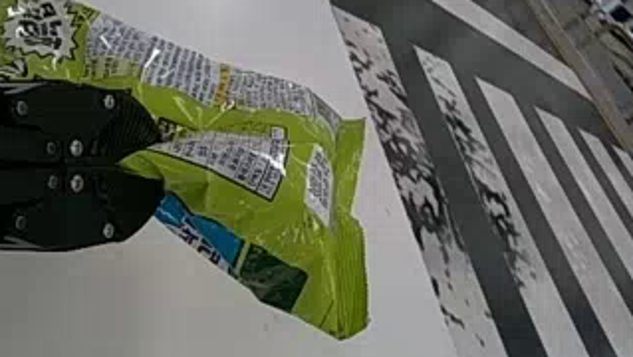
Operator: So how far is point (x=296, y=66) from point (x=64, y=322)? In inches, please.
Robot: around 15.1 inches
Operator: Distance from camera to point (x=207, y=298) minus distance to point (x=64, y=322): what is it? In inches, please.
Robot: around 2.6 inches
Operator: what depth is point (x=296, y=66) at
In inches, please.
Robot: around 21.1 inches
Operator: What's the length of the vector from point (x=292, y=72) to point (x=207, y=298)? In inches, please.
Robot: around 12.0 inches
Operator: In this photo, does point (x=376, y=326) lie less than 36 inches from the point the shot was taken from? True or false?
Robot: true
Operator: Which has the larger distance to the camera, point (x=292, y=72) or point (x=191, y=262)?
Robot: point (x=292, y=72)
